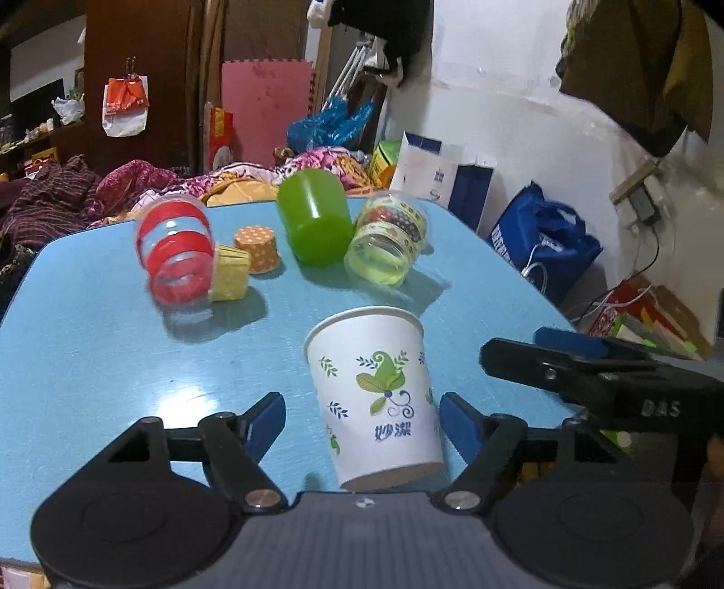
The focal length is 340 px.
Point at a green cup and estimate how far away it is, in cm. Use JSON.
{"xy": [310, 199], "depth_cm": 29.5}
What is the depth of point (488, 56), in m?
0.738
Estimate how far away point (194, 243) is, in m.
0.225
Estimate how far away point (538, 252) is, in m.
0.601
